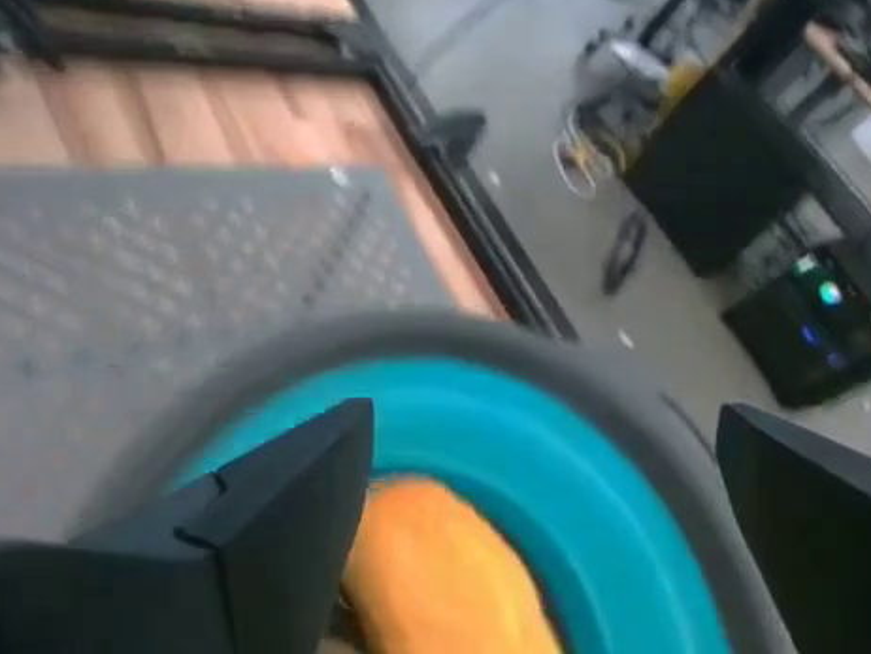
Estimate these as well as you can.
What's the approach distance from the fingertips to the fruit at pixel (440, 564)? Use centimeters. Answer: 4.9 cm
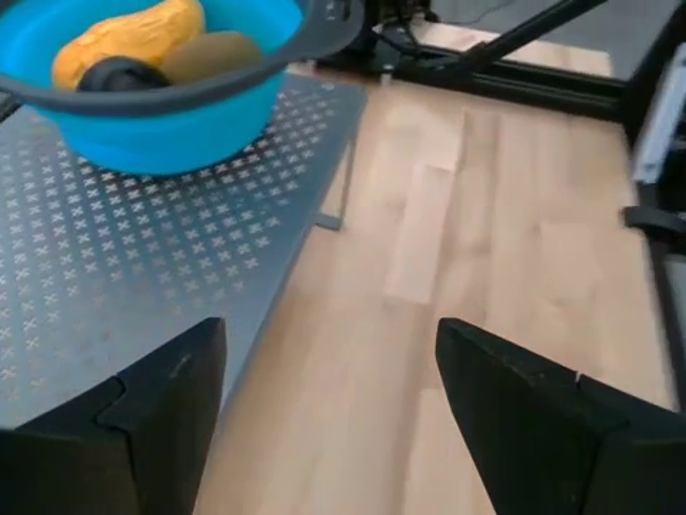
What's the approach distance from the fingertips to the yellow-orange oval fruit at pixel (123, 35)? Use centimeters. Answer: 21.7 cm
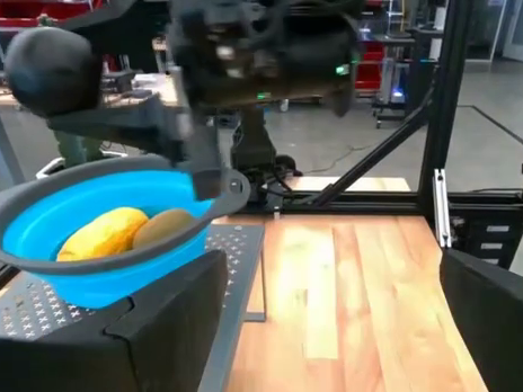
What's the approach distance from the fingertips to the yellow-orange oval fruit at pixel (104, 235)? Use centimeters. Answer: 20.8 cm
